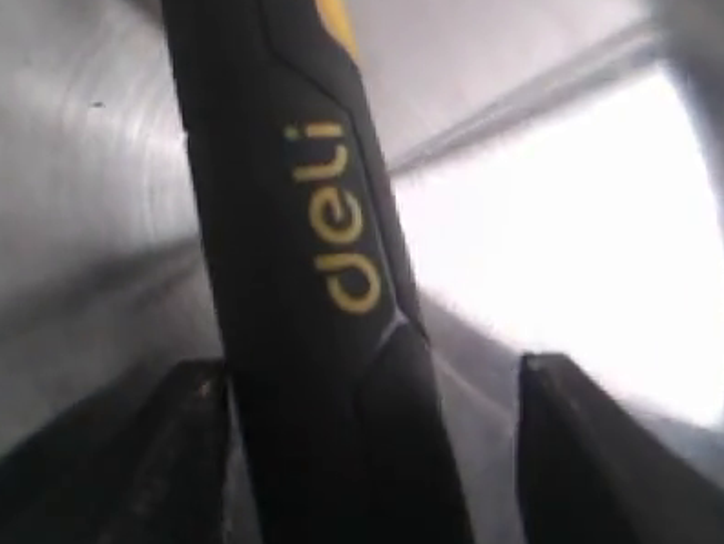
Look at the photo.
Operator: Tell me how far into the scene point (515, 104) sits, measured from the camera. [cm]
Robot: about 19.4 centimetres
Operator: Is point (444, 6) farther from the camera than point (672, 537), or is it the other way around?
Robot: point (444, 6)
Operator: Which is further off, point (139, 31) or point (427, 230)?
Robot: point (427, 230)
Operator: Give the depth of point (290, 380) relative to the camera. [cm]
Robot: about 10.9 centimetres
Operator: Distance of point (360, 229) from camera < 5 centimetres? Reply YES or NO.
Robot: NO
